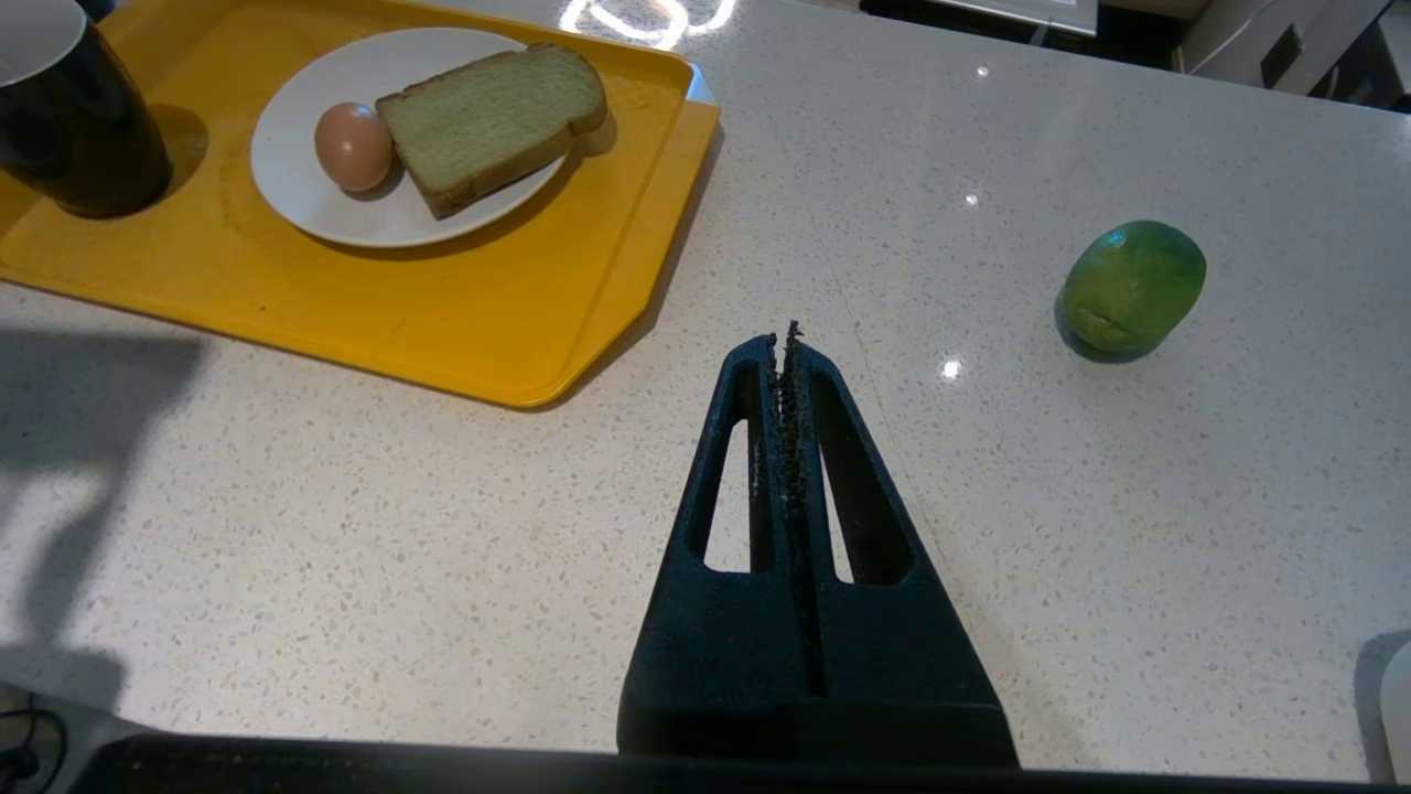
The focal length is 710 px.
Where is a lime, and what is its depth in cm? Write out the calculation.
Pixel: (1133, 282)
Edges: (1087, 247), (1175, 325)
Apparent size = √((1175 - 1087)² + (325 - 247)²) = 118 px
True size ≈ 5.8 cm
Distance from the camera = focal length · true size / apparent size = 710 · 5.8 / 118 = 34.9 cm
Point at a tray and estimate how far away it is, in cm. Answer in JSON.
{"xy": [482, 315], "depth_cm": 38.6}
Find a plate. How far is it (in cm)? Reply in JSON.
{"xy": [384, 218], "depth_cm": 40.7}
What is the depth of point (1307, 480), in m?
0.358
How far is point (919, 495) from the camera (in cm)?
34.3
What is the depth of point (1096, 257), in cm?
35.3
